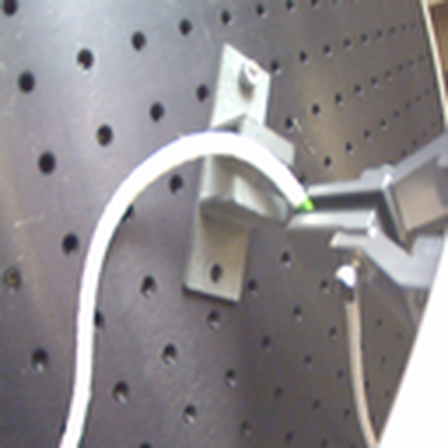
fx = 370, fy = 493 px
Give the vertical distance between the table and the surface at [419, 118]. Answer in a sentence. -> Relative to the table, the height of the surface at [419, 118] is 0.0 centimetres.
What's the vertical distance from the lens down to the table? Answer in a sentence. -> The lens's height over the table is 14.0 centimetres.
